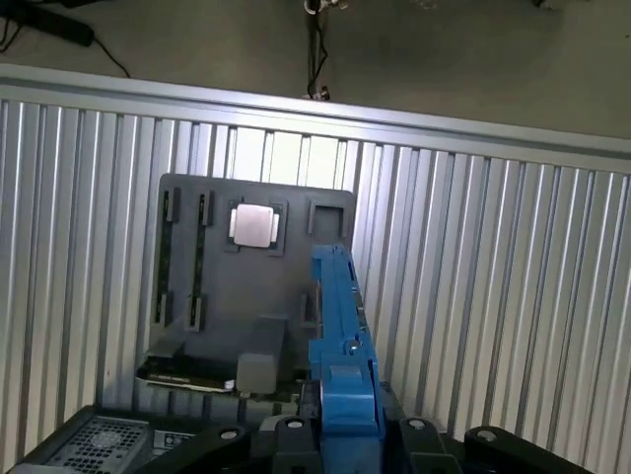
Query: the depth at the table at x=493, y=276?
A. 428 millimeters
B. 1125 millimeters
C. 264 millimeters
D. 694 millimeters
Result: A
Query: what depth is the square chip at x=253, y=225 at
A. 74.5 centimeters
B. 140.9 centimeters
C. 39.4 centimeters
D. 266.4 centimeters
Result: C
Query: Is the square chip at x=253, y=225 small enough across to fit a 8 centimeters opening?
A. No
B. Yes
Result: B
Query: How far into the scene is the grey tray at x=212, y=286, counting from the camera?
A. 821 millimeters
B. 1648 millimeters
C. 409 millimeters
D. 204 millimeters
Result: C
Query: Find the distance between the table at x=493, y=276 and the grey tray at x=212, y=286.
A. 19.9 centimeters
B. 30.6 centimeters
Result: B
